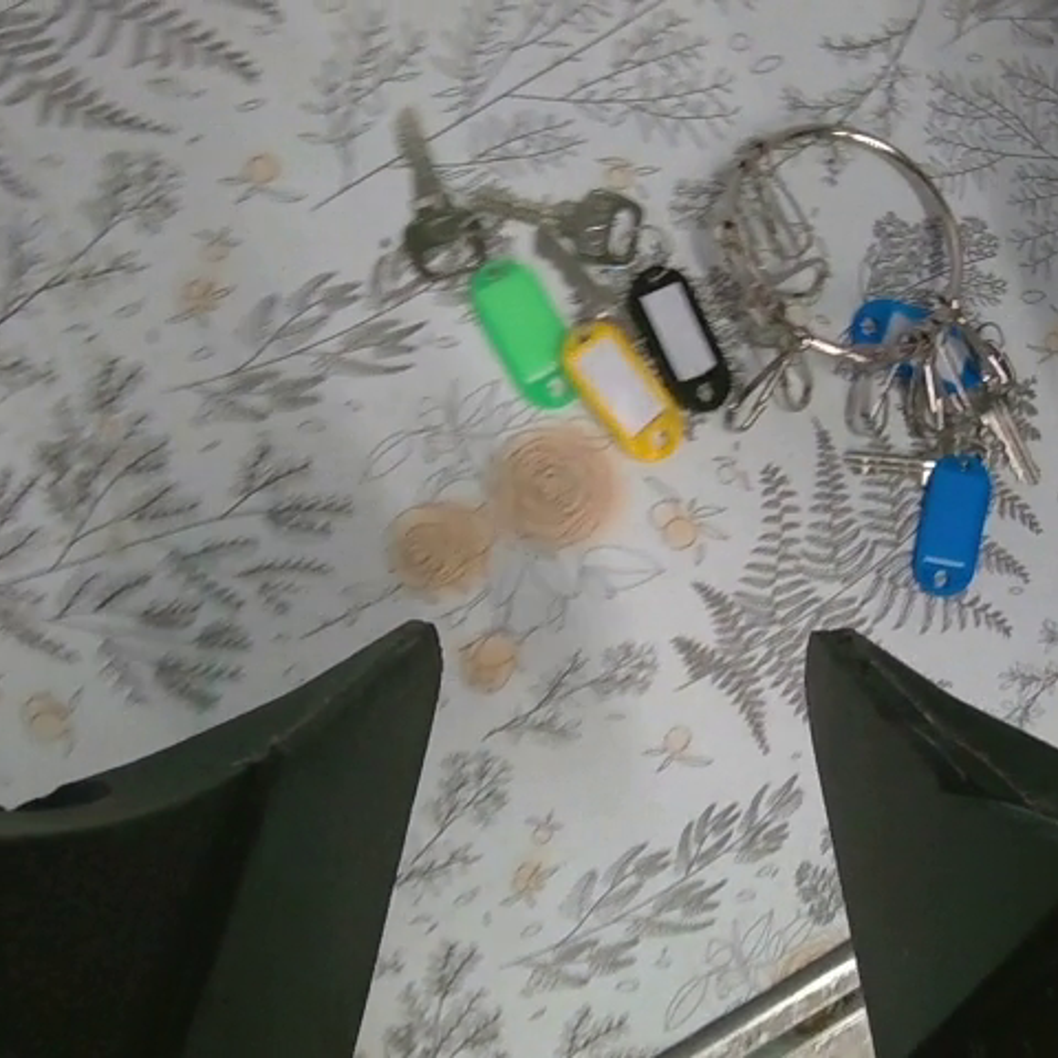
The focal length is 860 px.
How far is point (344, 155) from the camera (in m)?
0.257
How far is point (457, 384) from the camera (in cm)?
26.4
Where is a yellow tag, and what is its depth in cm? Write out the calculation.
Pixel: (613, 380)
Edge pixels: (576, 326), (667, 456)
Apparent size = sqrt((667 - 576)^2 + (456 - 326)^2) = 159 px
Physical size: about 4.9 cm
Depth = focal length * physical size / apparent size = 860 * 4.9 / 159 = 26.5 cm
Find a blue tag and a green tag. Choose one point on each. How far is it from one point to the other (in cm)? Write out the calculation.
Blue tag: at (959, 483), depth: about 29.0 cm
Green tag: at (525, 329), depth: about 26.4 cm
Offset in the image plane: about 15.1 cm
Depth offset = 29.0 - 26.4 = 2.6 cm
Total distance = sqrt(offset in the image plane^2 + depth offset^2) = sqrt(15.1^2 + 2.6^2) = 15.3 cm
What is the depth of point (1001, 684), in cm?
29.8
